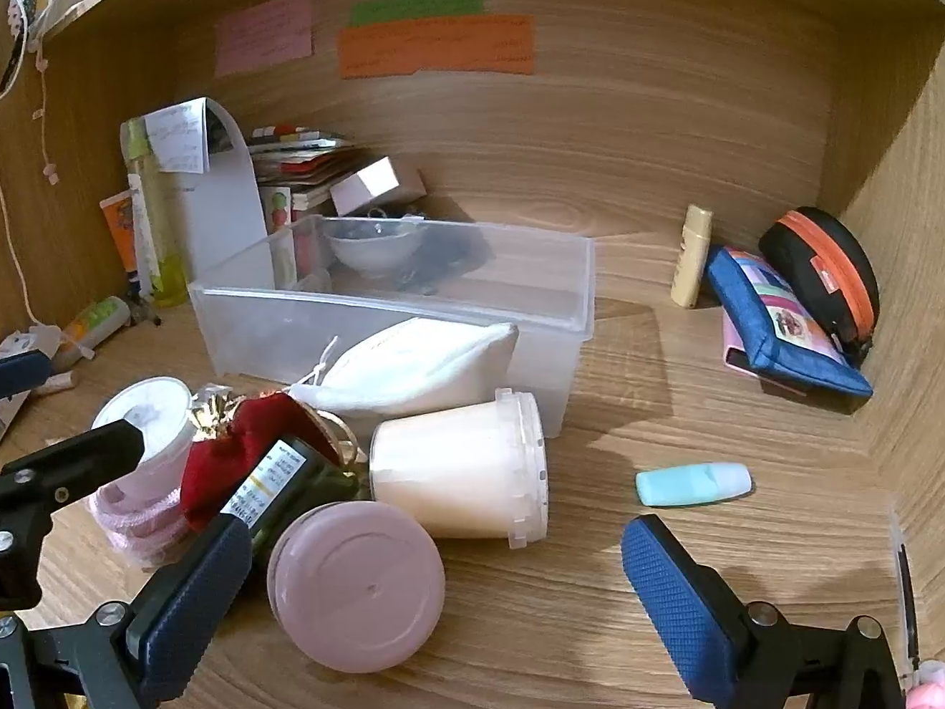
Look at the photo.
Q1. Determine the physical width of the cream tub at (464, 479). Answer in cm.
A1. 6.7 cm

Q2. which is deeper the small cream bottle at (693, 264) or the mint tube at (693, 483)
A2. The small cream bottle

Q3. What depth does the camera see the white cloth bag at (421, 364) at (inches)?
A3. 7.6 in

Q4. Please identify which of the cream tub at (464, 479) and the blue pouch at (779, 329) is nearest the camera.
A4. The cream tub

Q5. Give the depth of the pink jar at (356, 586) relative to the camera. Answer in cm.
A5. 13.2 cm

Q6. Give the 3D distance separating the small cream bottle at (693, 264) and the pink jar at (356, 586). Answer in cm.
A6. 38.9 cm

